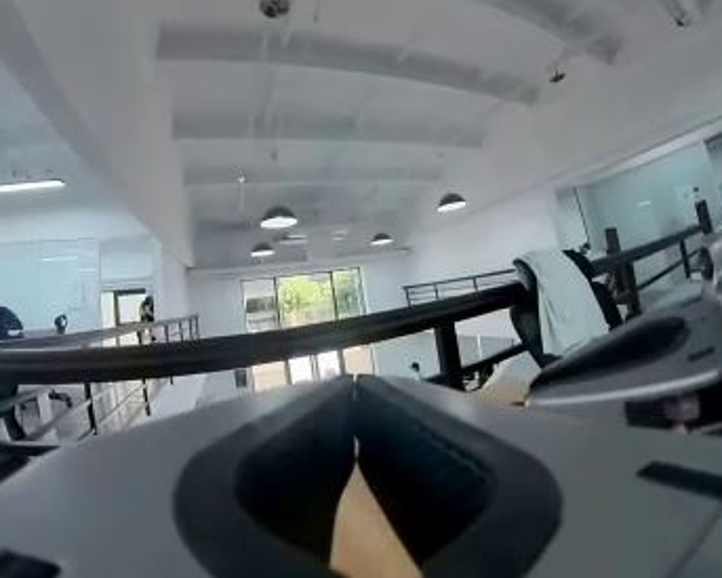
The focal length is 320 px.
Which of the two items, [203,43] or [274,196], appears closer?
[203,43]

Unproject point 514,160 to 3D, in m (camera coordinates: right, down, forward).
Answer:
(2.748, -2.159, 4.967)

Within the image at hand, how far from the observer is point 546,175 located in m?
4.604

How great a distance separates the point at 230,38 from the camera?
245.5cm

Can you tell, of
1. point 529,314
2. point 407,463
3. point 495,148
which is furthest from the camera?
point 495,148

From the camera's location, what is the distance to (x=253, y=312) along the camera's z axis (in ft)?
19.674

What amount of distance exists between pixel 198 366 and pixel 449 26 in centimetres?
383.1

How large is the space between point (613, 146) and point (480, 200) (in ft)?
8.061

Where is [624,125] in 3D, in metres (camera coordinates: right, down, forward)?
(3.899, -2.164, 3.455)

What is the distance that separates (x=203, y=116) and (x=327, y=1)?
2.483 m

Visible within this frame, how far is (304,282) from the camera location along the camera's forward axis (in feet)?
20.578

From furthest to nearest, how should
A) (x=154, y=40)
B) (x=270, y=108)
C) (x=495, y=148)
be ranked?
(x=495, y=148)
(x=270, y=108)
(x=154, y=40)

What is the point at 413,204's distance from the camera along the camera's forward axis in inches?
254.72

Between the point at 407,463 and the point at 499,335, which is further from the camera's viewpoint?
the point at 499,335

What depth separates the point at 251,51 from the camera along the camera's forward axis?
8.723 feet

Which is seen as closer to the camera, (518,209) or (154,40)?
(154,40)

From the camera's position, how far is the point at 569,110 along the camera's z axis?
4026 mm

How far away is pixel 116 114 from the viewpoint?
1.766m

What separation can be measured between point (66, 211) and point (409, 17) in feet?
19.072

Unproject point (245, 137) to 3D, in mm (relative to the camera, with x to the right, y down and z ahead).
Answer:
(-1692, -2150, 4042)

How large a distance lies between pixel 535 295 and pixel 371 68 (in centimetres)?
345.1

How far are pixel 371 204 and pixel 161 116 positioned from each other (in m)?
4.411

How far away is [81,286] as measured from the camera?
383.5cm
